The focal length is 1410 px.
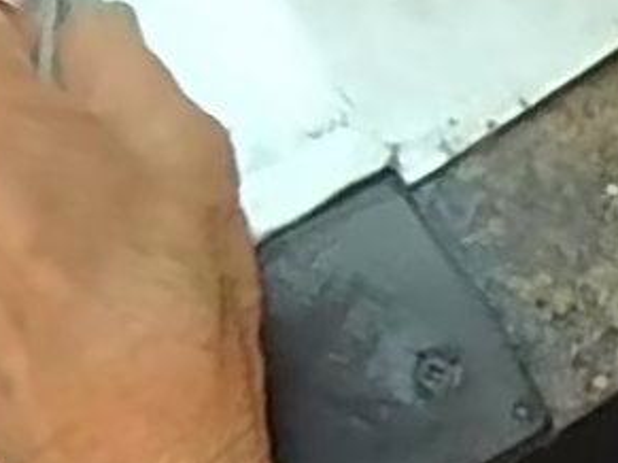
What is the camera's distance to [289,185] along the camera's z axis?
283 mm

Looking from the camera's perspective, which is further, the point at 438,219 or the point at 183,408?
the point at 438,219

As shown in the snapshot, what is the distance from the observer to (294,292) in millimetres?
267

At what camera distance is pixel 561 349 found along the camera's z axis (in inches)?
10.92

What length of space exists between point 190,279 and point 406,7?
0.097m

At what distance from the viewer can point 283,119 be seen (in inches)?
11.36

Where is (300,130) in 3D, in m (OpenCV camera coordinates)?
(-0.002, -0.021, 0.287)

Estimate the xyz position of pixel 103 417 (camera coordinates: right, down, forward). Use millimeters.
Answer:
(-31, 28, 215)

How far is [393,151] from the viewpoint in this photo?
28.4cm

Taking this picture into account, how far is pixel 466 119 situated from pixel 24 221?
0.103 metres

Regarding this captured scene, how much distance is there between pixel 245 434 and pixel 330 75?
0.095 m

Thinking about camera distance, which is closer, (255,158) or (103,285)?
(103,285)

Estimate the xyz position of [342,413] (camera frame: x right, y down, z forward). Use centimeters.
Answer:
(0.6, 3.4, 26.2)

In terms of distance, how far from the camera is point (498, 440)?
26.1 centimetres

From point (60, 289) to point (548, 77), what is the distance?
118mm

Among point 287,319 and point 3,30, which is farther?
point 287,319

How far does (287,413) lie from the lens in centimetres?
26.1

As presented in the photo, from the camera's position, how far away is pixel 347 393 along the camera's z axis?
0.263 metres

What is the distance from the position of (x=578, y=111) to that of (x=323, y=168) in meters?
0.054

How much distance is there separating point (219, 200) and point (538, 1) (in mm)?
94

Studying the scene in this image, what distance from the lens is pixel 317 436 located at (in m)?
0.260
